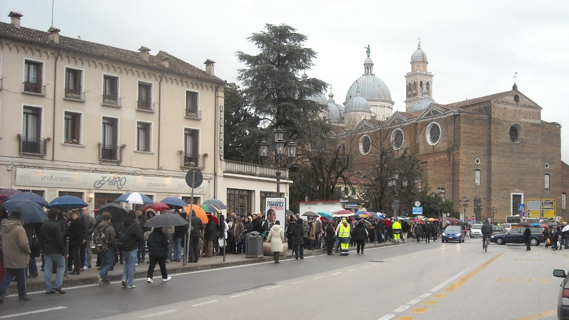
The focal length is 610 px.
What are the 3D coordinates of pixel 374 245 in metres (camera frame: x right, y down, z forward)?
(5.41, 5.12, 36.38)

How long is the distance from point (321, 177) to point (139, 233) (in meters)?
33.2

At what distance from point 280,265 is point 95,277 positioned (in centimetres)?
718

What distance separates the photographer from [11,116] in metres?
27.4

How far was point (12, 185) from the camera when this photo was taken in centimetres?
2706

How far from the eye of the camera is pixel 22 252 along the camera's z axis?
11.3 meters

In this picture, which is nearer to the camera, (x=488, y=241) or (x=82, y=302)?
(x=82, y=302)

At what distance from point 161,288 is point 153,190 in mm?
19901

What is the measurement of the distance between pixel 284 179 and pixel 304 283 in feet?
86.6

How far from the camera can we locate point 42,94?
2853 centimetres

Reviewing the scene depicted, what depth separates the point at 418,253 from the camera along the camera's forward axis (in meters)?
29.2

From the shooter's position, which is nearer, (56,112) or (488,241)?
(56,112)

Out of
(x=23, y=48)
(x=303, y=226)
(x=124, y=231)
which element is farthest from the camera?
(x=23, y=48)

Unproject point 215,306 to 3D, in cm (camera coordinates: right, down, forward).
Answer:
(-127, 271, 1122)

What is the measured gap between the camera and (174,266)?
60.1 ft

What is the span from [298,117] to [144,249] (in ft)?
91.9

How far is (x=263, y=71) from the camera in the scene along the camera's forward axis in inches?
1813

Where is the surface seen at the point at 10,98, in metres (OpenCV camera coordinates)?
(-12.39, -2.80, 27.42)

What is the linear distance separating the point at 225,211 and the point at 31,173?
11787 millimetres

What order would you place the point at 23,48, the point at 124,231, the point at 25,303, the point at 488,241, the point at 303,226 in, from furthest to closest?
the point at 488,241
the point at 23,48
the point at 303,226
the point at 124,231
the point at 25,303

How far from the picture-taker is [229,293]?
13102 mm

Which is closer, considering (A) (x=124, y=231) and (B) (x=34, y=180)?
(A) (x=124, y=231)

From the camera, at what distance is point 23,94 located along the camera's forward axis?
27875 mm
